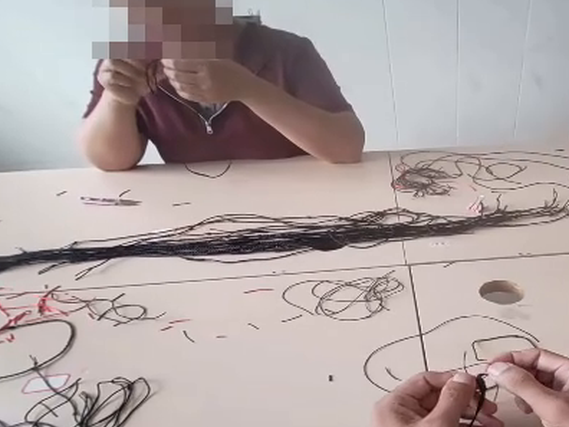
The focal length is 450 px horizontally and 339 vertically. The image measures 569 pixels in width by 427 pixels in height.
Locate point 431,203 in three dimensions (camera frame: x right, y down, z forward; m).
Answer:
(0.224, -0.027, 0.704)

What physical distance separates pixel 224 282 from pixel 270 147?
0.458m

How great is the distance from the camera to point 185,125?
1.024 metres

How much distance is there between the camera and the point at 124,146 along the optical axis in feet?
3.327

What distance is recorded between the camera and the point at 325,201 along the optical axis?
2.547 feet

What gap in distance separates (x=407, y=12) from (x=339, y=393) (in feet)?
5.822

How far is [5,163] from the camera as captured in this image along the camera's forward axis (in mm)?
2191

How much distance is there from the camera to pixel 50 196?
0.996 m

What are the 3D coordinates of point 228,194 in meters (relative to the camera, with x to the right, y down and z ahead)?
(-0.081, -0.034, 0.861)

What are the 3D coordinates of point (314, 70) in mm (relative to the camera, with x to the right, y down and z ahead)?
(71, -330, 960)

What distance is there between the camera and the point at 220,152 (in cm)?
102.1

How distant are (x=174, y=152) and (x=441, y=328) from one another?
79.3 centimetres

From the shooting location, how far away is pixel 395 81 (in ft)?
6.171

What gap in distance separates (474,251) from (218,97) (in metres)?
0.513

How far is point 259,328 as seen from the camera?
499 mm

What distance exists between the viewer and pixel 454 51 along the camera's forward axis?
177.5 centimetres

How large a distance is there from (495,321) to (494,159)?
550 mm
